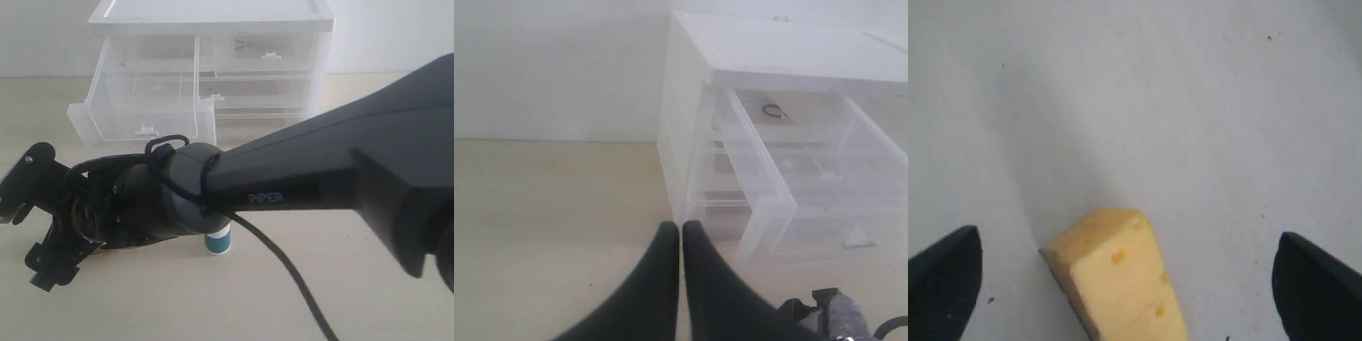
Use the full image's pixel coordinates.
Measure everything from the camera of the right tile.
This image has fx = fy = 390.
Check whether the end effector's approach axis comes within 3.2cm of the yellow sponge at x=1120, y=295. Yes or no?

yes

